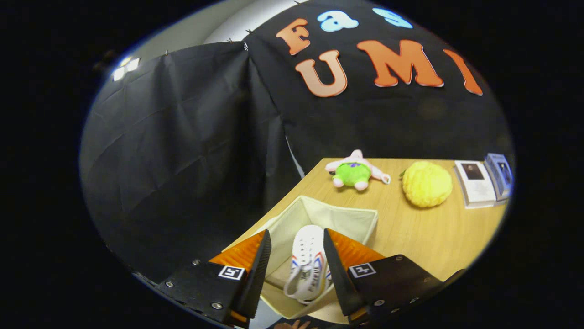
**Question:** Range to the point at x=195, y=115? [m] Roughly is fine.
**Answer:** Approx. 0.69 metres

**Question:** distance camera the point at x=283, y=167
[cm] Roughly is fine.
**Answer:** Approx. 114 centimetres

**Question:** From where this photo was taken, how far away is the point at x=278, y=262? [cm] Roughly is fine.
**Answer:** Approx. 32 centimetres

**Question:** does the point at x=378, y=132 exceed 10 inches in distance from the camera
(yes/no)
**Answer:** Yes

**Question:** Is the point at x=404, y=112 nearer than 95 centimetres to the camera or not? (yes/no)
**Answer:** Yes

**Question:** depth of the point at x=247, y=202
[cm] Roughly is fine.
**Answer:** Approx. 96 centimetres

